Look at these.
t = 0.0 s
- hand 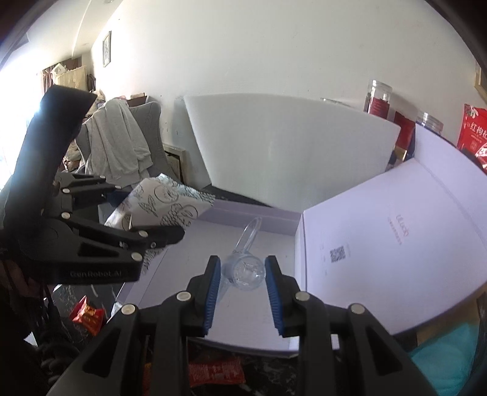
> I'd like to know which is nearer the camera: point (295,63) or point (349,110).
Point (349,110)
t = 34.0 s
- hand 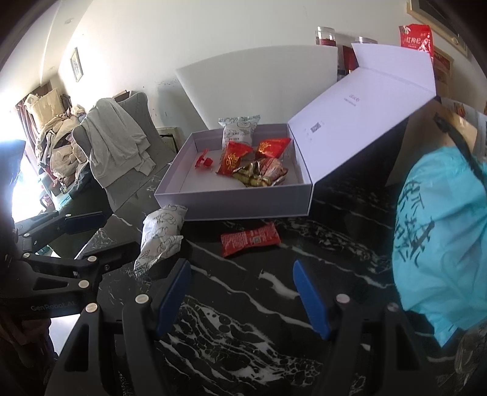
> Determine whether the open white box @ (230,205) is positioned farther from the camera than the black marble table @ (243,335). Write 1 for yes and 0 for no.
1
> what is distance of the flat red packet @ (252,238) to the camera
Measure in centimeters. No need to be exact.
Approx. 24cm
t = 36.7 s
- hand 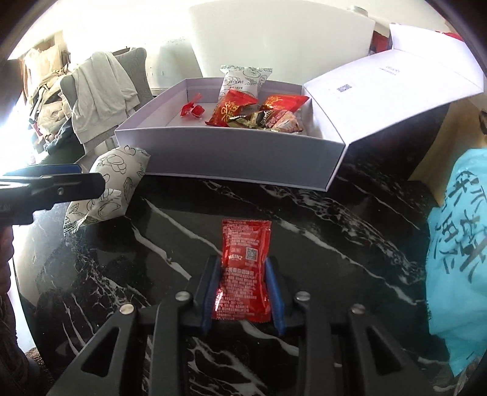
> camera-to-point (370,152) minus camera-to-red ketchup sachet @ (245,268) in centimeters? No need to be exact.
Approx. 13cm
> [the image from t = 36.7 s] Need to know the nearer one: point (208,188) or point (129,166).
Point (129,166)
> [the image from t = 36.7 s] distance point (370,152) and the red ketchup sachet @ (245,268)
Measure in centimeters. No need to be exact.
Approx. 28cm
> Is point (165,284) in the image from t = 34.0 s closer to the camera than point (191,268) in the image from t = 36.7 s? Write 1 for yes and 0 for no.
1
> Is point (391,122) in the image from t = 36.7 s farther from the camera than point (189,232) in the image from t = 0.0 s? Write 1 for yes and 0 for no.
0
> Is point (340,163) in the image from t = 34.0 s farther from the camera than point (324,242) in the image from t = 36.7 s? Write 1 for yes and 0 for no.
1
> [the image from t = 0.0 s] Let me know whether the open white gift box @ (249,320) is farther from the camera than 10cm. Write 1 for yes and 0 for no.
1
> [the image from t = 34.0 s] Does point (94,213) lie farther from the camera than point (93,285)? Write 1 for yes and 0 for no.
1
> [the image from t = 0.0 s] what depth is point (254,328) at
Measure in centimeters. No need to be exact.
Approx. 21cm
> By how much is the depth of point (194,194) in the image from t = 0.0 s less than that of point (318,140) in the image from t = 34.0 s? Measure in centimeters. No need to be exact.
9cm
